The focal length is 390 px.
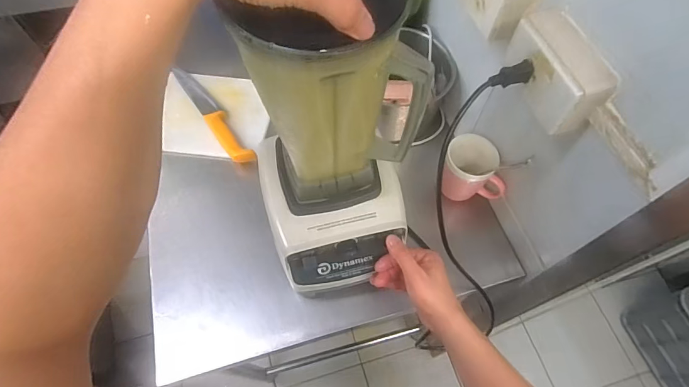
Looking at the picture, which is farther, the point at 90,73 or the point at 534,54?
the point at 534,54

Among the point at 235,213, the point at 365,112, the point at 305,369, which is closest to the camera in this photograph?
the point at 365,112

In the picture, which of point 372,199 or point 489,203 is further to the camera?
point 489,203

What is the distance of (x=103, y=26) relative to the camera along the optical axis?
18.0 cm

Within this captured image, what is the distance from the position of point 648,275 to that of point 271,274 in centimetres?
160.4

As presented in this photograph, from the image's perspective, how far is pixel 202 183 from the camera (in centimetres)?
73.2

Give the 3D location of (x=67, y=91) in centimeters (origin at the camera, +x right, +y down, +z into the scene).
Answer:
(-13.2, -4.9, 18.7)

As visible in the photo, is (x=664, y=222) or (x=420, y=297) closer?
(x=420, y=297)

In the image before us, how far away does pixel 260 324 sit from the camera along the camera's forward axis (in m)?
0.623

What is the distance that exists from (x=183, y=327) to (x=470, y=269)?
0.494m

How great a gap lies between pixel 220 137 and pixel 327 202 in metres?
0.328

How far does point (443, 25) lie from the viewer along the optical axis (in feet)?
2.397

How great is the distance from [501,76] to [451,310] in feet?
0.930

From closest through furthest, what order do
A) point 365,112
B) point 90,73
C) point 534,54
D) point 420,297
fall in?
point 90,73
point 365,112
point 534,54
point 420,297

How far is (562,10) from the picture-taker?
1.453 ft

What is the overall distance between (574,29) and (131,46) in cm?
44.0

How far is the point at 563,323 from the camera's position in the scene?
4.501 feet

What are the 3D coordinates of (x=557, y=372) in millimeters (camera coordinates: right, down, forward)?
(746, 625, 1368)

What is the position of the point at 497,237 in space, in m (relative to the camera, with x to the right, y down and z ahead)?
(0.275, 0.080, 0.703)

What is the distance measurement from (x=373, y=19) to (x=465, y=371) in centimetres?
40.1

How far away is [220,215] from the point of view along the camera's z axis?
2.324 ft

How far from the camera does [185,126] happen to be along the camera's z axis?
31.98 inches

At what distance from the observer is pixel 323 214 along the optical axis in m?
0.517
